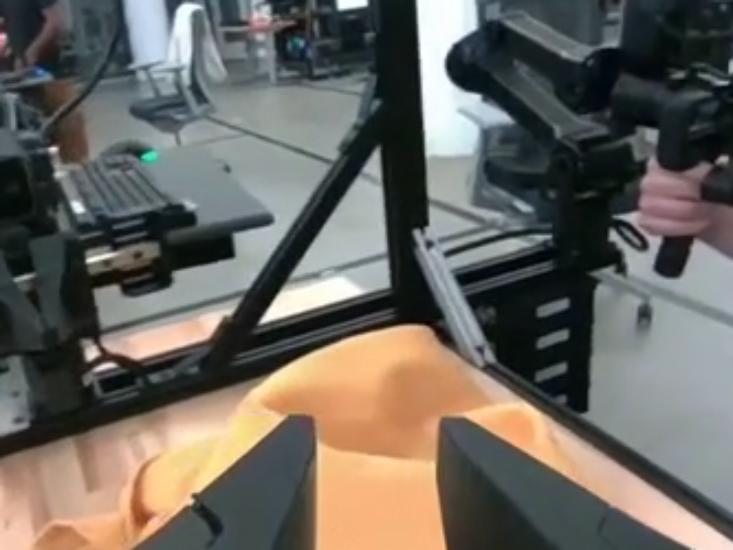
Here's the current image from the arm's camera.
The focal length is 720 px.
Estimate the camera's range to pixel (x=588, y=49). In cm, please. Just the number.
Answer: 80.6
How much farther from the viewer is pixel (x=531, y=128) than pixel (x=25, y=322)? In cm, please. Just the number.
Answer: 54.6
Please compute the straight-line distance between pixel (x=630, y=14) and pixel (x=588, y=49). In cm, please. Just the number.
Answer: 7.3
